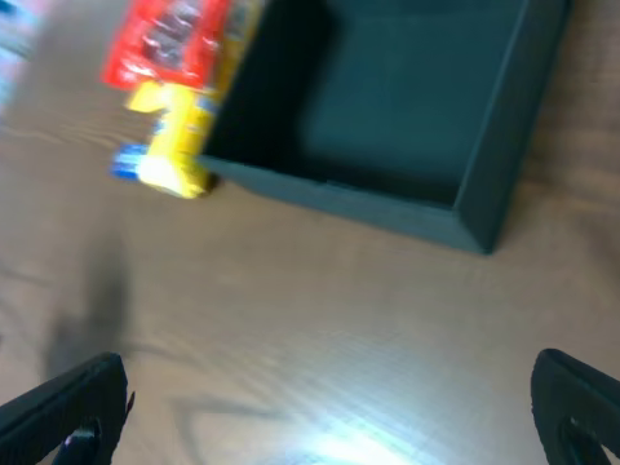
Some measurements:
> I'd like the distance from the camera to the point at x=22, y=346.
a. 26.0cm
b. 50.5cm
b.
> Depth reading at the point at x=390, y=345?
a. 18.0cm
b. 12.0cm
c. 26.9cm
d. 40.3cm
c.
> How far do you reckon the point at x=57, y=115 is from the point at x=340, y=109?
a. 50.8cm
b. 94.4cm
a.
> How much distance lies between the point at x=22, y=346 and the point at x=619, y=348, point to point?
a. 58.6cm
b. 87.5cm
a.
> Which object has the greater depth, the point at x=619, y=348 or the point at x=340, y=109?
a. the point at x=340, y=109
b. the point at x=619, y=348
a.
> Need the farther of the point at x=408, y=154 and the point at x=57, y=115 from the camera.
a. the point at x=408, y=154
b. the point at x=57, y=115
b.
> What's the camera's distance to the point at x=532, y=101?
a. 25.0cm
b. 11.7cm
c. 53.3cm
a.
